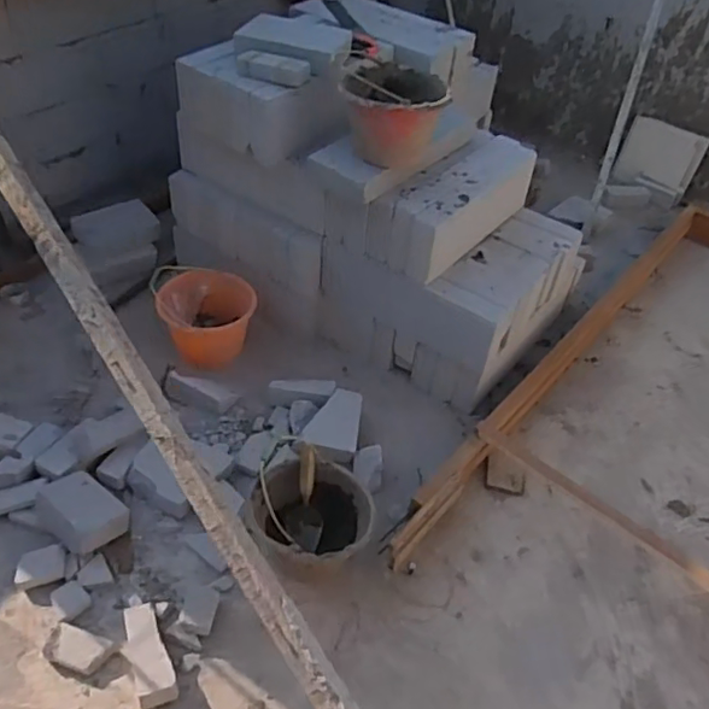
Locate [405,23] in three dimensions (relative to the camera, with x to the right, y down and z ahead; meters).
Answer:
(0.156, -1.004, 2.048)

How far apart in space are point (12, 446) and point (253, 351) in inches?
27.50

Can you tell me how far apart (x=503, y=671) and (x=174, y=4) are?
2259mm

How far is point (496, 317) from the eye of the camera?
1.828 m

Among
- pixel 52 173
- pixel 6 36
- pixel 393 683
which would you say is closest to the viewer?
pixel 393 683

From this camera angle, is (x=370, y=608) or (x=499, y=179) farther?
(x=499, y=179)

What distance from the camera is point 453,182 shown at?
183.3 centimetres

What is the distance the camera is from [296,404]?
1.911 m

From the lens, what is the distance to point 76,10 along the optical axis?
6.938 feet

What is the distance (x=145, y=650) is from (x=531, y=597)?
2.913ft

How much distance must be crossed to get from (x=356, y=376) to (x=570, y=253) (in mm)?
749

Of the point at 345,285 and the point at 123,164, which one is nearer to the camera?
the point at 345,285

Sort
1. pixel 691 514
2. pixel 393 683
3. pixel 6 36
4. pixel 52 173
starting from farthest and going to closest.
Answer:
pixel 52 173 > pixel 6 36 > pixel 691 514 > pixel 393 683

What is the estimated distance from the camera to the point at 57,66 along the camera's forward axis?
2168mm

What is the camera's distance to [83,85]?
2.252 metres

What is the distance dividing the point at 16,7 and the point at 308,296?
1.213m

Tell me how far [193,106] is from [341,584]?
133.7 centimetres

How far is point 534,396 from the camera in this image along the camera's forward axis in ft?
6.650

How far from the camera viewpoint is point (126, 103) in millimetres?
2370

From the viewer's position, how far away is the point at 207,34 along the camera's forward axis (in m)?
2.440

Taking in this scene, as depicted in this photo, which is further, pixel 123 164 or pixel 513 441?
pixel 123 164

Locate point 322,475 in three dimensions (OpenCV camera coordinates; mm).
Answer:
(-76, 289, 1630)

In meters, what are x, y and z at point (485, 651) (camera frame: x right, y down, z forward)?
(0.294, 0.666, 1.542)
